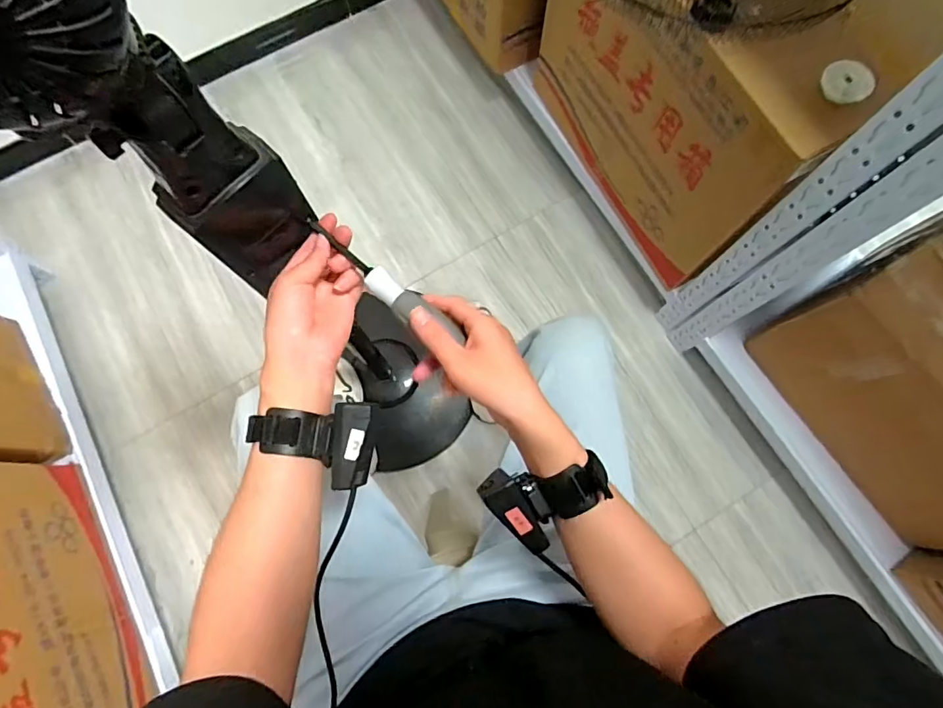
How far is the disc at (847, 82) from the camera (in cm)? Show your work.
Opposite edges: (819, 82), (876, 82)
Physical span ≈ 7.4 cm
Span in pixels = 876 - 819 = 57 px
Focal length ≈ 510 px
Distance = focal length * physical span / span in pixels = 510 * 7.4 / 57 = 66.2 cm
